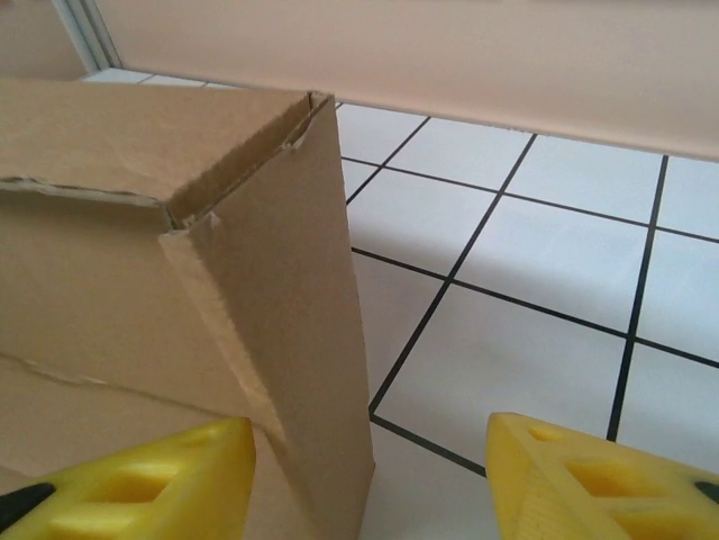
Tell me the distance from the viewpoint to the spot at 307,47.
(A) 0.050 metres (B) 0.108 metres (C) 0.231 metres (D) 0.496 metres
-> D
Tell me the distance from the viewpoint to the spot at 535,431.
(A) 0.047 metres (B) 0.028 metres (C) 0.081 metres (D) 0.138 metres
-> C
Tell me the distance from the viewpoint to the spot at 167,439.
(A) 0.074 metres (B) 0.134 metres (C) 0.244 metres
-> A
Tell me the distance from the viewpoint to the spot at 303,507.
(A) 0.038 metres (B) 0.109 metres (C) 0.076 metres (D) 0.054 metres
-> B
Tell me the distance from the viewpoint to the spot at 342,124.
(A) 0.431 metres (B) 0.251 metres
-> A
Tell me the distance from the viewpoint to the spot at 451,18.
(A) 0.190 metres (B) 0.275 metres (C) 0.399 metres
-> C
